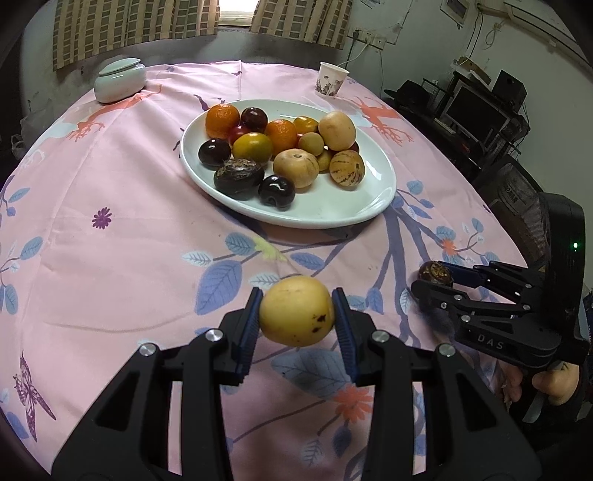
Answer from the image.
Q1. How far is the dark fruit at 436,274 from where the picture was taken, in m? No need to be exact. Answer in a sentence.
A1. The depth of the dark fruit at 436,274 is 0.17 m.

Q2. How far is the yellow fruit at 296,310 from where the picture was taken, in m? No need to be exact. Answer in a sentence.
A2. The depth of the yellow fruit at 296,310 is 0.10 m.

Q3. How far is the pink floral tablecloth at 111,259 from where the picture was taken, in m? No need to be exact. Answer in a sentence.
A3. The depth of the pink floral tablecloth at 111,259 is 0.14 m.

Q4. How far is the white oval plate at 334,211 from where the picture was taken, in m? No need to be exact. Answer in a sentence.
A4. The depth of the white oval plate at 334,211 is 0.23 m.

